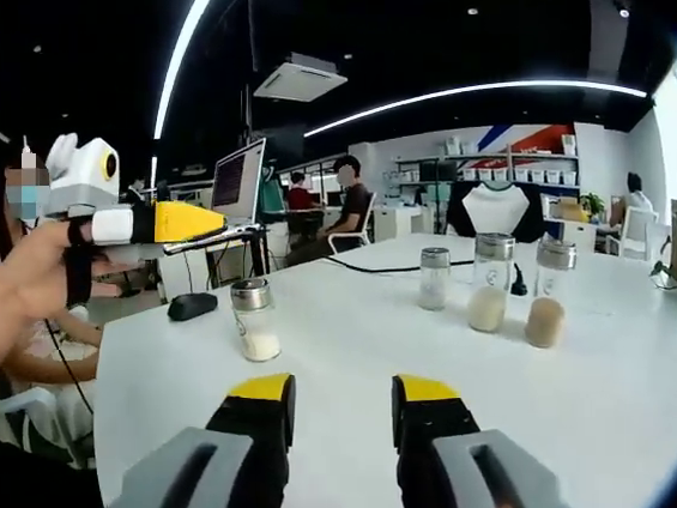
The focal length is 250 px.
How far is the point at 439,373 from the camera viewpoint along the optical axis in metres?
0.223

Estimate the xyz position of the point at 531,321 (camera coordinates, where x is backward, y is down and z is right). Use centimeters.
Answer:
(-23.9, 8.2, 24.1)

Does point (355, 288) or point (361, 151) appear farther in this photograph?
point (361, 151)

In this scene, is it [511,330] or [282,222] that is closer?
[511,330]

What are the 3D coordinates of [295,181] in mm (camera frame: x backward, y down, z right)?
(-4463, -1334, -792)

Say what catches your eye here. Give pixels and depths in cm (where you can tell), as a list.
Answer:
- upright bottle (253,318): 24.9 cm
- white table (634,395)

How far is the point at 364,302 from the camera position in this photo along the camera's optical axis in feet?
1.388

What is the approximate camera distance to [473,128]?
444.5 centimetres

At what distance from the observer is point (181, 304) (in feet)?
1.257

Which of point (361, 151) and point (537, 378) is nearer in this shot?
point (537, 378)

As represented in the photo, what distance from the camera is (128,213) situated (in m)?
0.129

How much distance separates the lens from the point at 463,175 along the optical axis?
15.522 ft

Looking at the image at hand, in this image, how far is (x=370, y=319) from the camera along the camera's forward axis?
36.2cm

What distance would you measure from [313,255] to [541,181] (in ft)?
14.438

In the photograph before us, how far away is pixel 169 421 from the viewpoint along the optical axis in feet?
0.510

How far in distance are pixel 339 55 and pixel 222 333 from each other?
348.6 cm

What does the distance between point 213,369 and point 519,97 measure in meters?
5.429

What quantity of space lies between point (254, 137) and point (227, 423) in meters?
2.128
